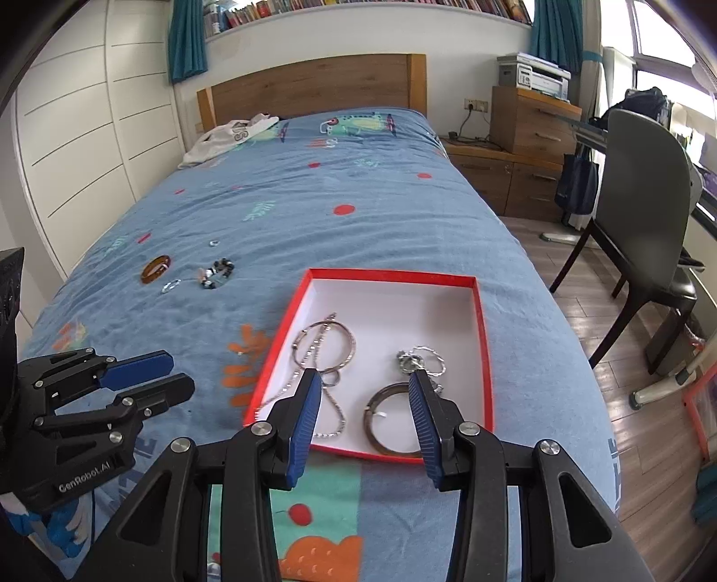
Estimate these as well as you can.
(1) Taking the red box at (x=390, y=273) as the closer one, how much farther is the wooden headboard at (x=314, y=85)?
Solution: About 38.8 in further away.
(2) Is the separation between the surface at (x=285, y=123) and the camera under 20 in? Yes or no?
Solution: no
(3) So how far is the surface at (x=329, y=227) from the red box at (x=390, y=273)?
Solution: approx 8.4 in
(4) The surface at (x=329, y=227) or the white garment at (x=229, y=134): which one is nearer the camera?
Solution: I'd say the surface at (x=329, y=227).
